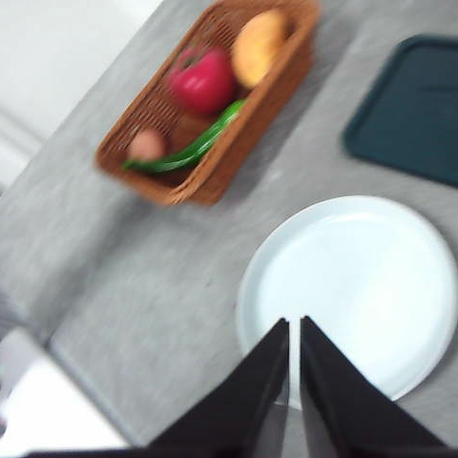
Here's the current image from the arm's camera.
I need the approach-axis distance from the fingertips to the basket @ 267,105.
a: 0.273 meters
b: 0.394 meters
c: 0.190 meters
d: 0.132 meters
b
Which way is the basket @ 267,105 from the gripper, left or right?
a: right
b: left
b
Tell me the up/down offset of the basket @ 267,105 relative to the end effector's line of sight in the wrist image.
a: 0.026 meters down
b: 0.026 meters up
b
